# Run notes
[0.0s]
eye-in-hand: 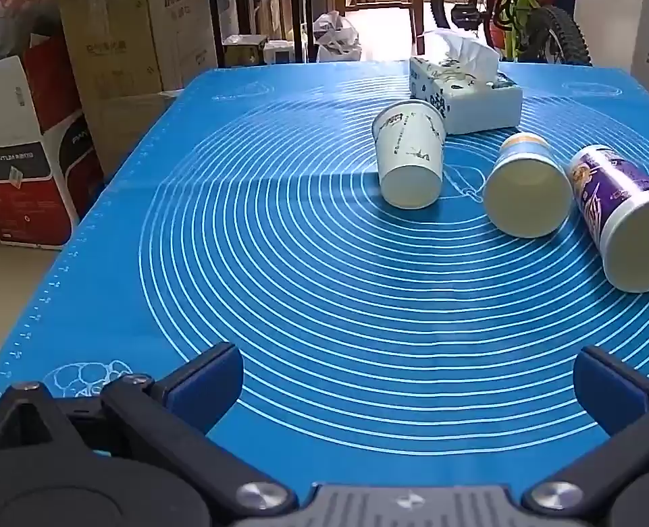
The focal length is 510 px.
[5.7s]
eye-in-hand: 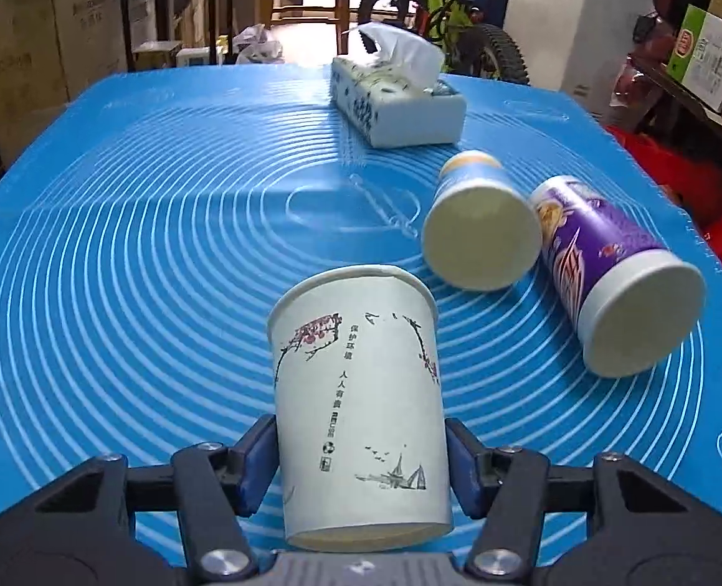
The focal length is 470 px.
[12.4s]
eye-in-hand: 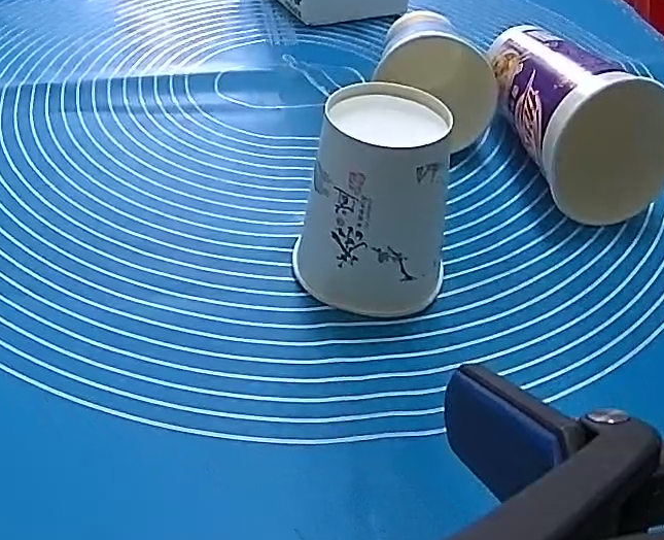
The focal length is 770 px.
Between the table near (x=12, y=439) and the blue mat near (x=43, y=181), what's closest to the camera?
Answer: table
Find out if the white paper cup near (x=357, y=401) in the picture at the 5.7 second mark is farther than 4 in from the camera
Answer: Yes.
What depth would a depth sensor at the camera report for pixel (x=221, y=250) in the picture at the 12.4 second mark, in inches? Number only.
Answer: 13.9
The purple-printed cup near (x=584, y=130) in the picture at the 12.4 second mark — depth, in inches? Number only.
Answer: 14.0
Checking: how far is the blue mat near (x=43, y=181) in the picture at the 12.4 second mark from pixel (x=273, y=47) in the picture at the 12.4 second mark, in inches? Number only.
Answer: 8.2
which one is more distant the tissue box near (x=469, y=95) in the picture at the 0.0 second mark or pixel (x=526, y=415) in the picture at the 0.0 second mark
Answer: tissue box near (x=469, y=95) in the picture at the 0.0 second mark
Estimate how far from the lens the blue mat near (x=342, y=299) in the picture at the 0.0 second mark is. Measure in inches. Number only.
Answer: 13.9
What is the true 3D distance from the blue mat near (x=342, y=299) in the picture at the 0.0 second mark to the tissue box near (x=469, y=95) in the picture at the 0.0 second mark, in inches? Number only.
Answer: 10.9
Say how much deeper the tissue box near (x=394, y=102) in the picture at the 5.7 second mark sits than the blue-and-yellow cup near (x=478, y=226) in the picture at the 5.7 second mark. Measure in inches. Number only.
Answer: 4.6
